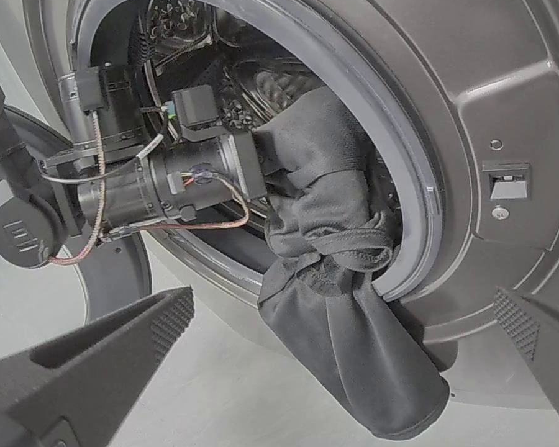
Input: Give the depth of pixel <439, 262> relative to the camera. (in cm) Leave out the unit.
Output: 19.2
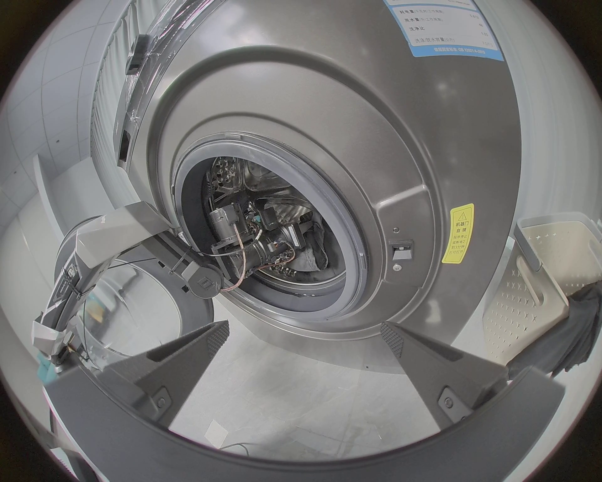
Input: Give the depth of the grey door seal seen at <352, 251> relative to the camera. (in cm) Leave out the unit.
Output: 14.9
